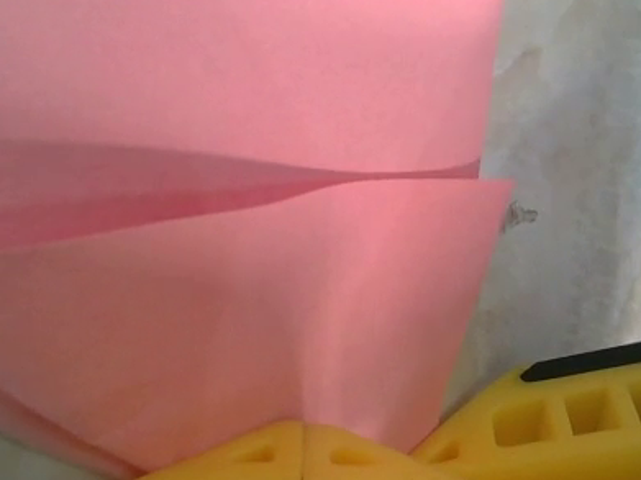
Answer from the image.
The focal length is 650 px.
For pixel column 176, row 10 and pixel column 386, row 287, which is farther from the camera? -> Pixel column 386, row 287 is farther.
Taking depth into account, what's the distance between pixel column 66, row 359 and pixel column 150, row 251? -> My estimate is 1.4 centimeters.
Give the depth of pixel column 168, row 433 relative to the camera. -> Depth: 7.9 centimeters.
Find the distance between pixel column 150, row 251 and the camera. -> It's about 7.1 centimeters away.
So how far away from us is pixel column 486, row 25 in this picture? -> I'd say 10.4 centimeters.
the depth at pixel column 528, row 66? -> It's roughly 11.6 centimeters from the lens.
please estimate depth for pixel column 66, row 359 -> It's 6.7 centimeters away.
Tell me the distance between pixel column 176, row 10 and pixel column 486, row 25. -> 5.7 centimeters
